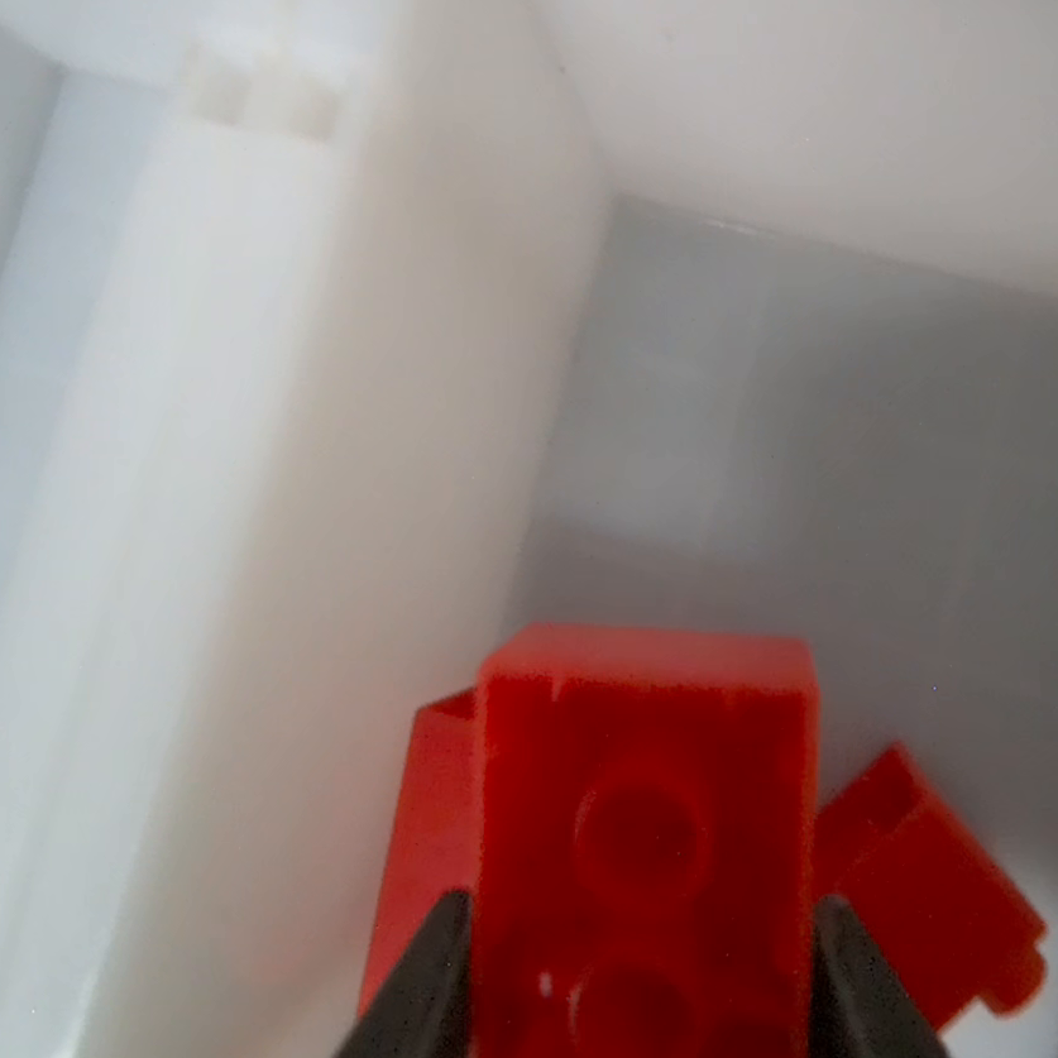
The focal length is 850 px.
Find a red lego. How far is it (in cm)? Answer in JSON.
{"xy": [641, 962], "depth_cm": 7.3}
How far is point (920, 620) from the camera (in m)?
0.133
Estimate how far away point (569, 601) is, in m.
0.142
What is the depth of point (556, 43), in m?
0.103
